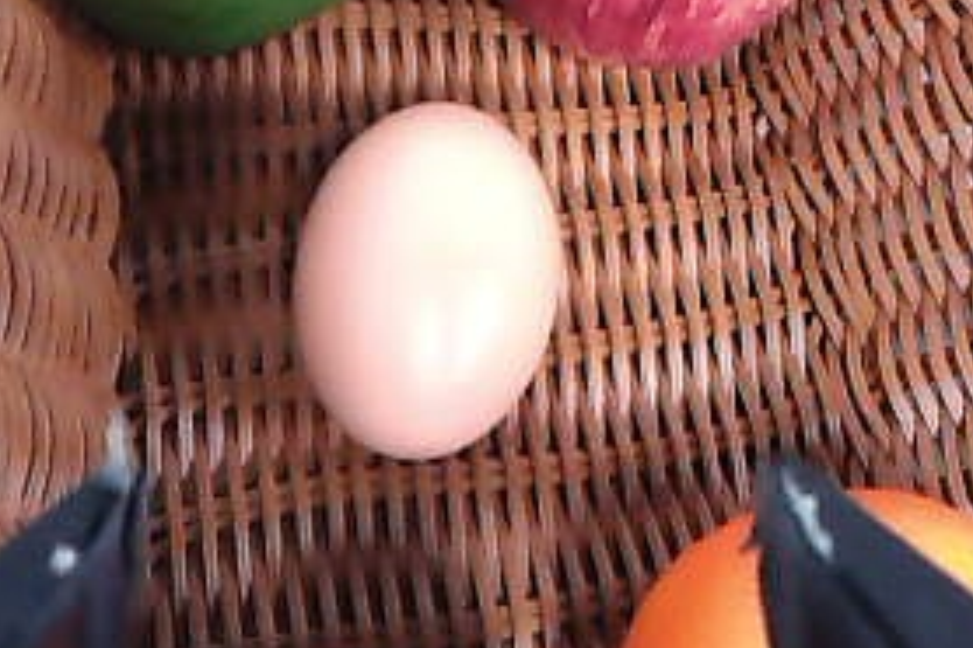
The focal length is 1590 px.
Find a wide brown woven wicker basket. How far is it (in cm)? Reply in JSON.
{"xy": [859, 250], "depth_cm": 29.6}
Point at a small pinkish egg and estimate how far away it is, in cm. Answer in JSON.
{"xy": [432, 232], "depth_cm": 25.1}
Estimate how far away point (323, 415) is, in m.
0.275
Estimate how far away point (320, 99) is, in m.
0.298
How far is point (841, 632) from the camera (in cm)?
10.2
